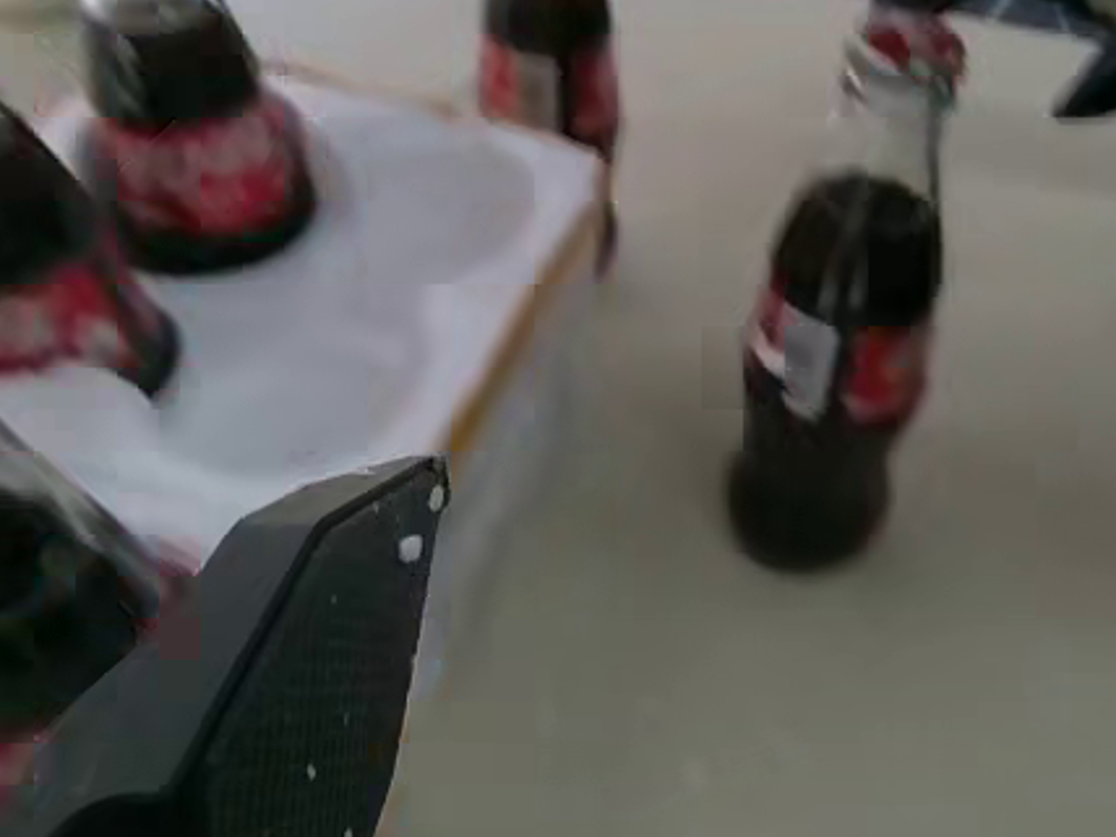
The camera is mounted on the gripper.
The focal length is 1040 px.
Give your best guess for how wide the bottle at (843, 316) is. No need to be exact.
About 5 centimeters.
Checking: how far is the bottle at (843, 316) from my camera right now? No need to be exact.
About 28 centimeters.
